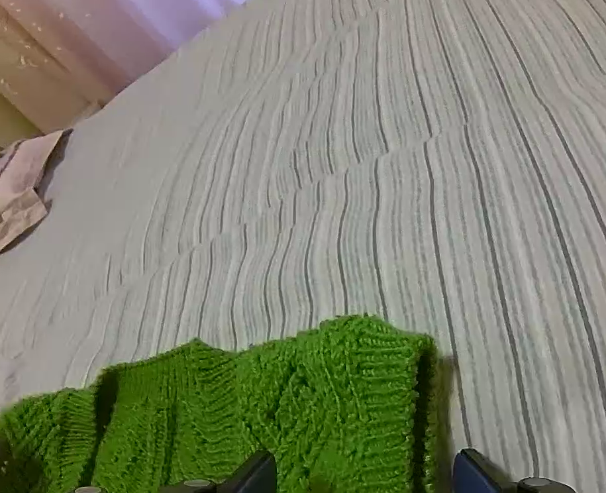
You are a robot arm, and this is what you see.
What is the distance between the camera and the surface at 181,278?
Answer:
roughly 12.5 inches
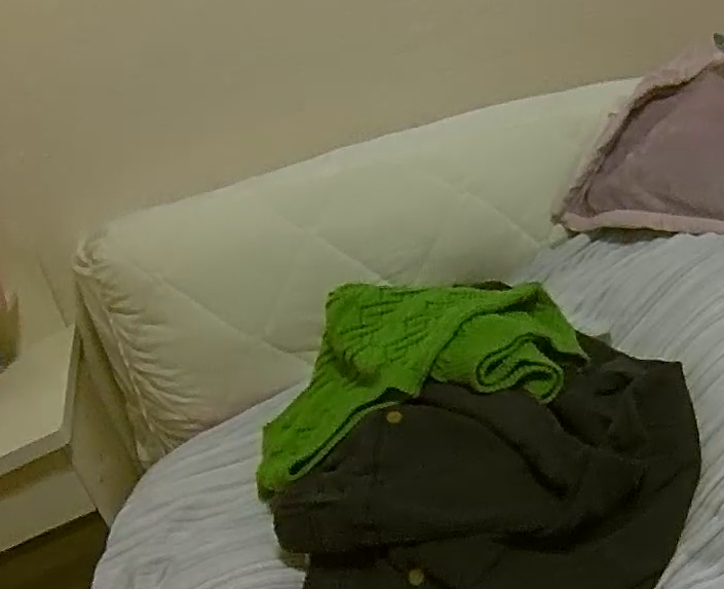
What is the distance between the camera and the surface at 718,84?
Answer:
roughly 42.3 inches
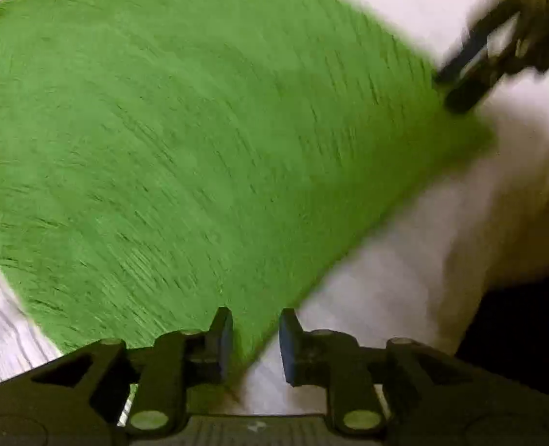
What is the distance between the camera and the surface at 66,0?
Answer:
roughly 12.2 inches
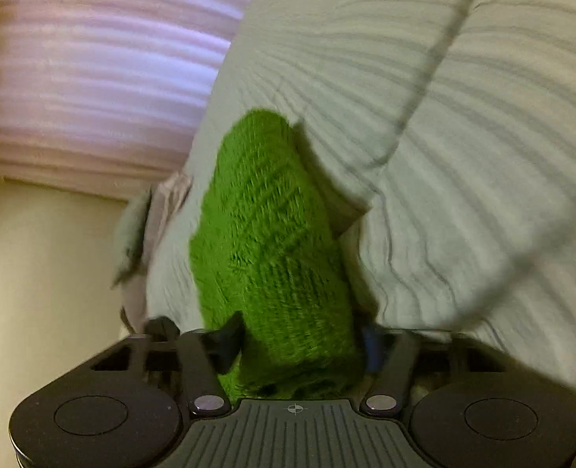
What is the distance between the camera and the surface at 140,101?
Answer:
roughly 60.0 inches
